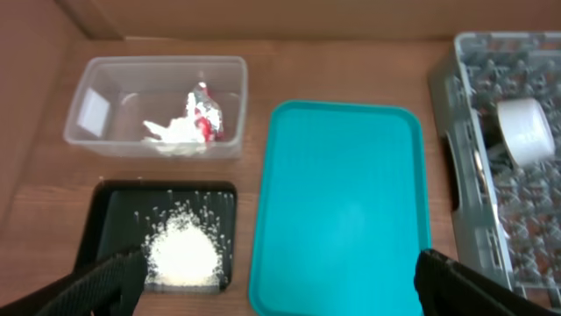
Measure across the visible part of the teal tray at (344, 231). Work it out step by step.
True size ≈ 30.4 cm
Edges: (259, 206), (427, 217)
Size in pixels = √((427 - 259)² + (217 - 206)²) = 168 px
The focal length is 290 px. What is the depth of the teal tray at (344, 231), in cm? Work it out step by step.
Depth = focal length × true size / size in pixels = 290 × 30.4 / 168 = 52.5 cm
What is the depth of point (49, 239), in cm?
53.6
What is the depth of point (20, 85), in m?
0.577
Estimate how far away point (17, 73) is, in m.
0.571
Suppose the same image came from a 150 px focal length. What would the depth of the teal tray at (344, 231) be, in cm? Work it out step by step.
Depth = focal length × true size / size in pixels = 150 × 30.4 / 168 = 27.1 cm
